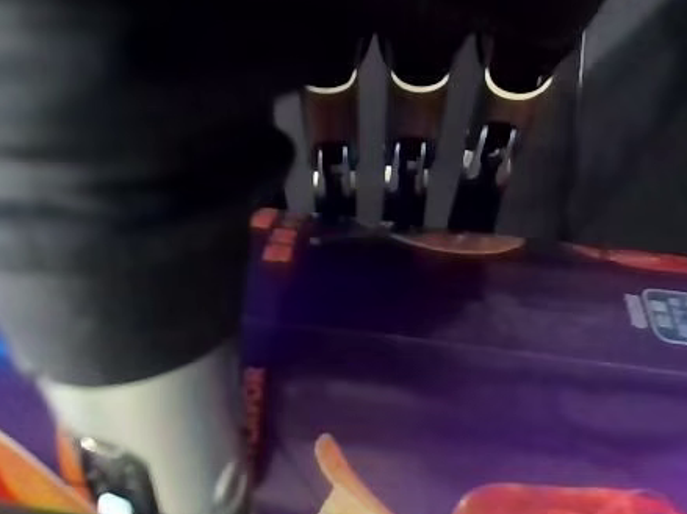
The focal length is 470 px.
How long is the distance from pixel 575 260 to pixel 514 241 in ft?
0.043

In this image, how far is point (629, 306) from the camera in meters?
0.094

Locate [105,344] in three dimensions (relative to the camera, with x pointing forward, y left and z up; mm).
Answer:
(55, 28, -10)

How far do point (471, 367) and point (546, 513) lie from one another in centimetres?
2.8

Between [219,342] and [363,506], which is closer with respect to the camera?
[219,342]

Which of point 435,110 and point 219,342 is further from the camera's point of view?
point 435,110

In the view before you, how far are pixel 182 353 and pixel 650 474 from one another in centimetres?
8.0

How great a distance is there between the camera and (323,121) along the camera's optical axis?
12.3cm

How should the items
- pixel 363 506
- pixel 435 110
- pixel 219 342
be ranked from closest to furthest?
pixel 219 342
pixel 363 506
pixel 435 110

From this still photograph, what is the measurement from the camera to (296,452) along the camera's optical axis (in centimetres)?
8.5

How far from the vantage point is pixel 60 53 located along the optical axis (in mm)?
39

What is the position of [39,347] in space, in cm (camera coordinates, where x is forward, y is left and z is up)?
(5.6, 3.6, -1.1)

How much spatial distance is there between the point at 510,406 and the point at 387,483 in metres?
0.026

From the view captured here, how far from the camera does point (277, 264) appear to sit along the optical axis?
0.097 meters

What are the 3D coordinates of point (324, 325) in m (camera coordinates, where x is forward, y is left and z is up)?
(0.088, 0.004, -0.013)

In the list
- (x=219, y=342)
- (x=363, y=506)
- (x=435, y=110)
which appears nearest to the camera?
(x=219, y=342)

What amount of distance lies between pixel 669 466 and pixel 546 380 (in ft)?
0.080

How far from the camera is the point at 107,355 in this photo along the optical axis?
5.6 centimetres

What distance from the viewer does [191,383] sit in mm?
62

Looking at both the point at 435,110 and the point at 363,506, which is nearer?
the point at 363,506

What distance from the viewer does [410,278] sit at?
9.6cm

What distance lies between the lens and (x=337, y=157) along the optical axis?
0.132 meters

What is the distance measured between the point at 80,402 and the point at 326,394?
40 mm
